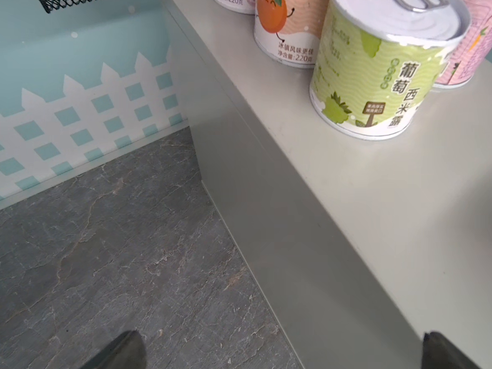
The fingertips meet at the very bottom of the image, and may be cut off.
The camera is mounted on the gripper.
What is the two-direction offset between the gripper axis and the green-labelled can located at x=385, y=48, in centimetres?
5.3 to the right, 8.4 up
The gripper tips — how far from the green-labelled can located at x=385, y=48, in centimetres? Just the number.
13.3
